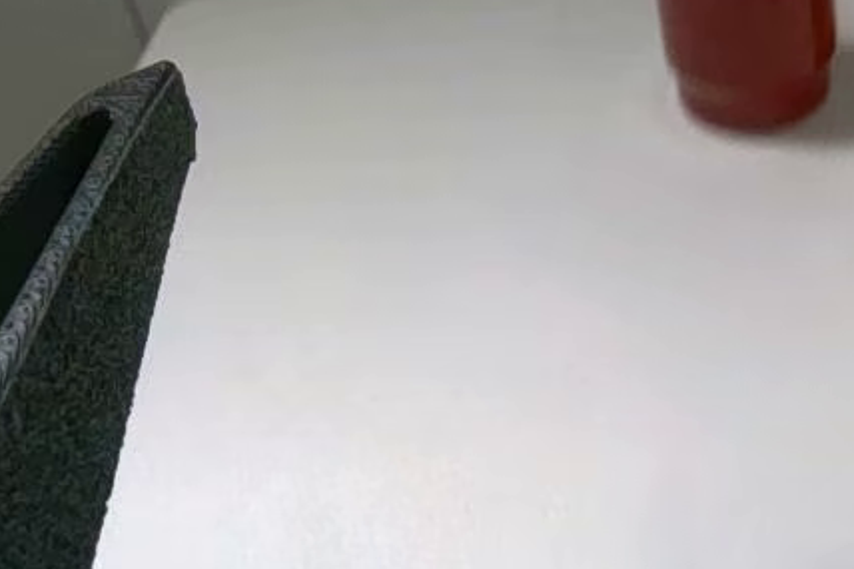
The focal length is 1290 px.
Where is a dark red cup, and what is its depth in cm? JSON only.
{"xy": [755, 92], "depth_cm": 55.7}
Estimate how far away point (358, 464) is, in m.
0.455
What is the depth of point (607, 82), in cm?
62.0
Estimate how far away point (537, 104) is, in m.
0.614
